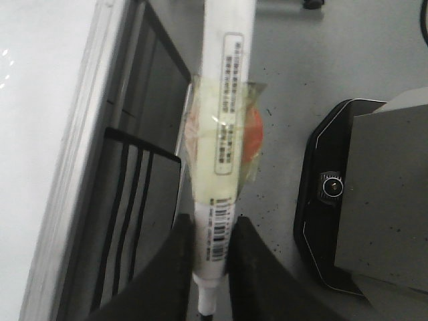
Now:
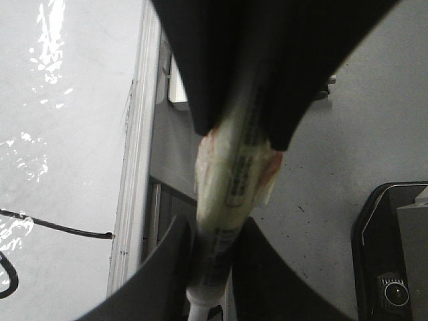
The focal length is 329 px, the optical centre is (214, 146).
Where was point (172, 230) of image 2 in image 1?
on the gripper
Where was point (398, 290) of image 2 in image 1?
[335, 184]
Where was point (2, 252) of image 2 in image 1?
out of view
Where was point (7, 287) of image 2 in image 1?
out of view
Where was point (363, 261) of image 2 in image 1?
[312, 160]
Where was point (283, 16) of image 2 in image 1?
out of view
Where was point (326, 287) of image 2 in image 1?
[274, 180]
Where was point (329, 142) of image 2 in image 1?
[310, 54]
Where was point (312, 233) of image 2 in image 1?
[274, 135]
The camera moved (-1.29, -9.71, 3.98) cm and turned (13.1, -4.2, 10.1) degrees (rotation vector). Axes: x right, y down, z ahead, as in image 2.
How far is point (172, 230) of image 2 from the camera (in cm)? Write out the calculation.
In image 1: it moves with the camera, so can't triangulate
Depth by eye: about 9.9 cm
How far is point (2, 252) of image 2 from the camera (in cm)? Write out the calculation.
In image 1: out of view, so can't triangulate
Depth by eye: about 19.1 cm
